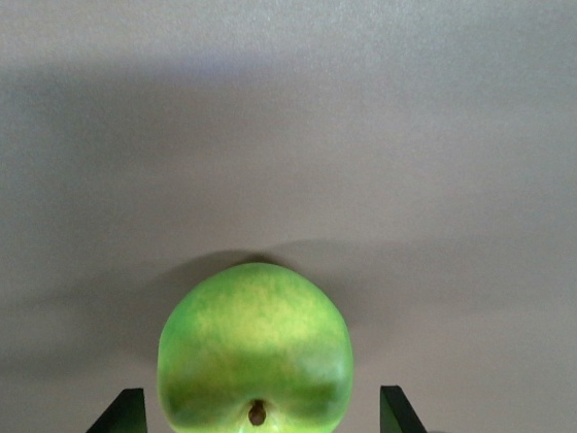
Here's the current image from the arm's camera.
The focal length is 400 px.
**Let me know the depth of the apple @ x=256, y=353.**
roughly 5.6 inches

